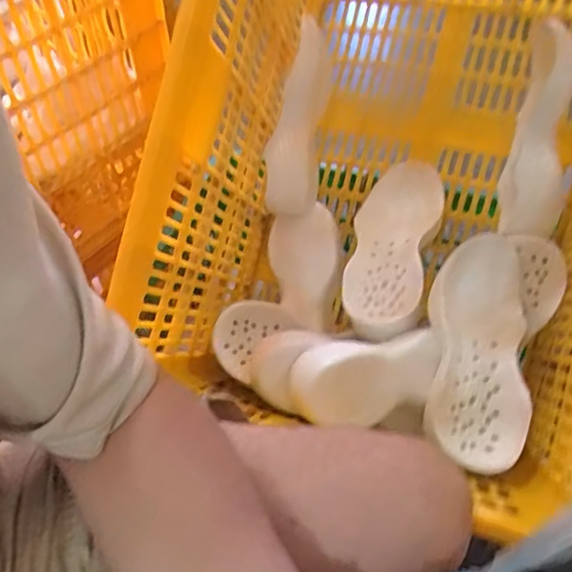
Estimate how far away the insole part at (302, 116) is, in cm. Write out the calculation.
Edge pixels: (310, 14), (284, 215)
Physical size: about 28.7 cm
Size in pixels = sqrt((310 - 284)^2 + (215 - 14)^2) = 203 px
Focal length: about 590 px
Depth = focal length * physical size / size in pixels = 590 * 28.7 / 203 = 83.4 cm
